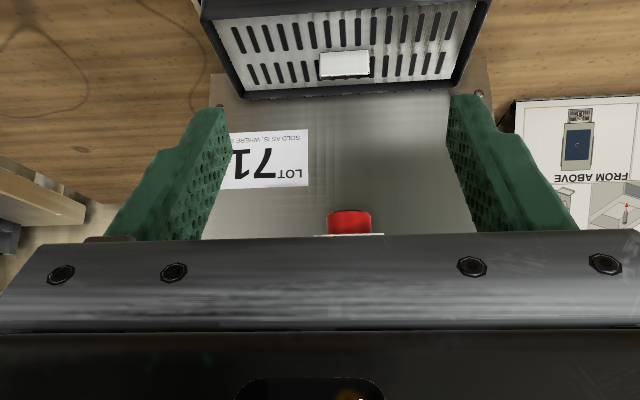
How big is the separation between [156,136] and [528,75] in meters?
0.447

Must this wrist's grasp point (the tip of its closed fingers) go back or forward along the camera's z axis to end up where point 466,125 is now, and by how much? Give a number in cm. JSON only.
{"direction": "back", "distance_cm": 2.8}

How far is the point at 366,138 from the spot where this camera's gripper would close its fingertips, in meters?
0.198

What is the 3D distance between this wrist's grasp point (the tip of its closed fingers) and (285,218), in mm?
188

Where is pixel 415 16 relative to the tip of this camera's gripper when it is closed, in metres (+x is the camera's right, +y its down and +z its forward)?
(0.055, -0.090, 0.116)

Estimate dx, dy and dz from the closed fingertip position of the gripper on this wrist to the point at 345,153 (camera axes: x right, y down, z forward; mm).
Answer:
(15, -10, 191)

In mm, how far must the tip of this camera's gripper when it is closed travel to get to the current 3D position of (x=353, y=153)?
192

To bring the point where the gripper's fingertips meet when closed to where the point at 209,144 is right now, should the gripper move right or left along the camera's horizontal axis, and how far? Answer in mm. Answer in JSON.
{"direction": "left", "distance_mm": 42}

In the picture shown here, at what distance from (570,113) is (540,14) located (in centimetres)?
16.7

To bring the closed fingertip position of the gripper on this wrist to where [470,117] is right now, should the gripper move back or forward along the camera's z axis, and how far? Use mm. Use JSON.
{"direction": "back", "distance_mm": 24}

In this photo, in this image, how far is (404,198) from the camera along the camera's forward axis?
1.107 ft

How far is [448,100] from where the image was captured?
1.176 feet

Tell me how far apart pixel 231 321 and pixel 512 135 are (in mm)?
99

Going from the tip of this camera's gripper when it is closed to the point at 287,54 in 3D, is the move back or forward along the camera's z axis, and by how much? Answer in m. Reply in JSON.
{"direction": "forward", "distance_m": 0.153}

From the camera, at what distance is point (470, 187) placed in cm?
12.8

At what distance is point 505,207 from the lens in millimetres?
102

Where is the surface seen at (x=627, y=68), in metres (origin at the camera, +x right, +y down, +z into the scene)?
(0.306, -0.131, 0.430)

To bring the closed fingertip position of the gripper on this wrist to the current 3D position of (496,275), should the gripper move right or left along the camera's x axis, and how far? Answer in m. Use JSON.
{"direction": "right", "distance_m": 0.022}

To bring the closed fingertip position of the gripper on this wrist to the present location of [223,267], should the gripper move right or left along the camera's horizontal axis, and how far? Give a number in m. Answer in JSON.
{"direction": "left", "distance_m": 0.023}

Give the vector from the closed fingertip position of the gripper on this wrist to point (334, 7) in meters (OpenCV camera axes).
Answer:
(0.003, -0.089, 0.101)
